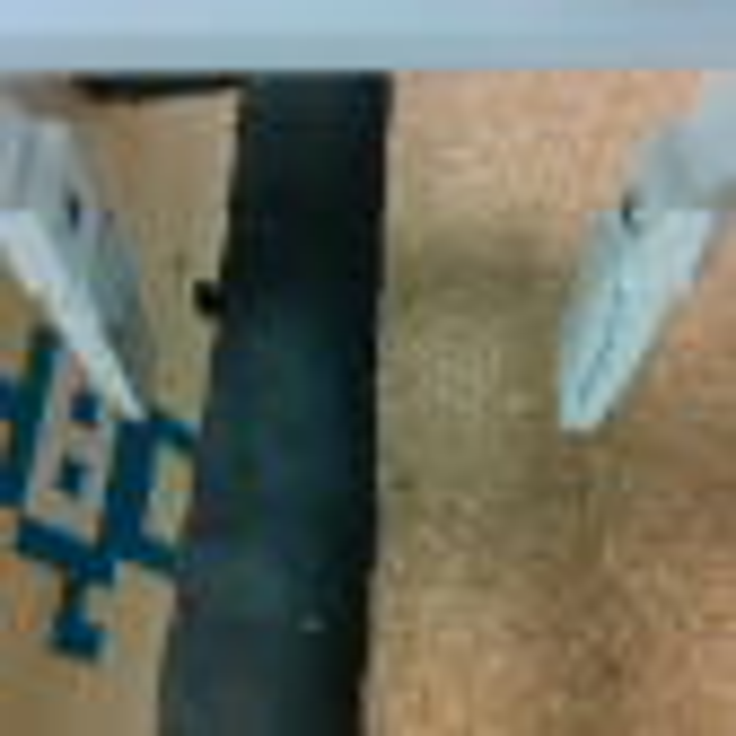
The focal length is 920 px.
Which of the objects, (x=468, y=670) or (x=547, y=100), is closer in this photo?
(x=468, y=670)

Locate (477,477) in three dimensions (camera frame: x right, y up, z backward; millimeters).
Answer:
(33, -35, -299)

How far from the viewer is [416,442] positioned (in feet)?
1.010

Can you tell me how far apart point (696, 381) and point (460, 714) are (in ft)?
0.406

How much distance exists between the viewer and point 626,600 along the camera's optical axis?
270 mm

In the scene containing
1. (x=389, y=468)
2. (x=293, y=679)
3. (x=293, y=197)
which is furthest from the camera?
(x=389, y=468)

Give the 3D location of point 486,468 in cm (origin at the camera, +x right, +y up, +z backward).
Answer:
(3.6, -3.2, -29.9)

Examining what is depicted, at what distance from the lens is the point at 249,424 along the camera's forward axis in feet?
0.474

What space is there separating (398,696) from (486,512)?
0.062m

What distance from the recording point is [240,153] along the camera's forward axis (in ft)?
0.570

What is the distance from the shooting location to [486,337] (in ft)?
1.045

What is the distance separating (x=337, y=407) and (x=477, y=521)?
15.5cm

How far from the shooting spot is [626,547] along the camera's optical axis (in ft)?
0.905

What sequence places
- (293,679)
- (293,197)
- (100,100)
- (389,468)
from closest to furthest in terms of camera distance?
(293,679)
(293,197)
(100,100)
(389,468)

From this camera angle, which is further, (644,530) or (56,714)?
(644,530)

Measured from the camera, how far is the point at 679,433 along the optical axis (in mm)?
283

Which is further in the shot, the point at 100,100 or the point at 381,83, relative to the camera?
the point at 100,100

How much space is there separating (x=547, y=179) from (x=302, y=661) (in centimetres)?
24.4

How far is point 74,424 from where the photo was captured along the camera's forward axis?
0.683 feet

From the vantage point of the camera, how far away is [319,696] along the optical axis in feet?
0.423

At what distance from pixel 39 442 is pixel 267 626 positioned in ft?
0.294

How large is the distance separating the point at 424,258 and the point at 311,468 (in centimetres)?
20.4

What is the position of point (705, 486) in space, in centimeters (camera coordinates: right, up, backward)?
(9.7, -3.5, -27.4)
